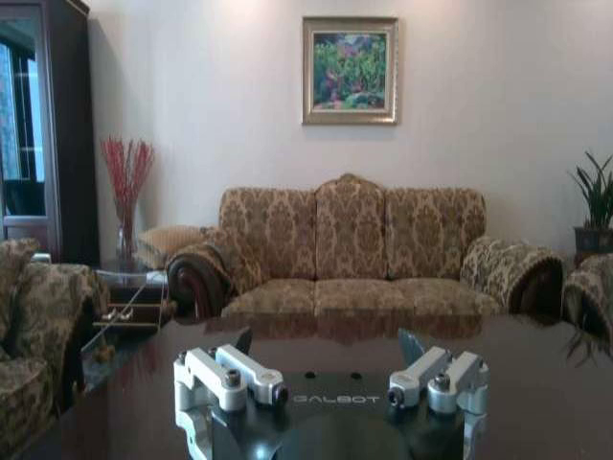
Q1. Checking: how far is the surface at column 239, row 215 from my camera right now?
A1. 237.3 cm.

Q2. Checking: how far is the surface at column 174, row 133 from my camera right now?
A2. 267.2 cm.

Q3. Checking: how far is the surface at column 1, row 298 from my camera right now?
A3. 117.0 cm.

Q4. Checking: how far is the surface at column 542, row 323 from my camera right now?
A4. 129.4 cm.

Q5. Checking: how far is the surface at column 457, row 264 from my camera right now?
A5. 228.8 cm.

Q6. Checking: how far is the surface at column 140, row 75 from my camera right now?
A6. 265.6 cm.

